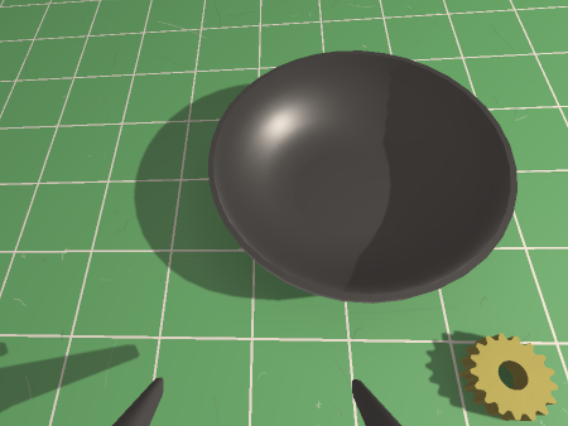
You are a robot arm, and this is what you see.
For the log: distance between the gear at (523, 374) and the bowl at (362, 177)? 12.7 cm
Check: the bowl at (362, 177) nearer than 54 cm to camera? Yes
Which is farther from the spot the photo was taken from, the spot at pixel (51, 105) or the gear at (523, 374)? The spot at pixel (51, 105)
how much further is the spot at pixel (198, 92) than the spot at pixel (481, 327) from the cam 7.9 cm
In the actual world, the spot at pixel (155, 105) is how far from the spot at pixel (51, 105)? 8.5 cm
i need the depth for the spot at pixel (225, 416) 19.6 cm
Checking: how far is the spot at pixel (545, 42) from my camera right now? 30.7 cm
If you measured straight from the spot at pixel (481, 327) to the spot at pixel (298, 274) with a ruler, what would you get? 9.7 cm
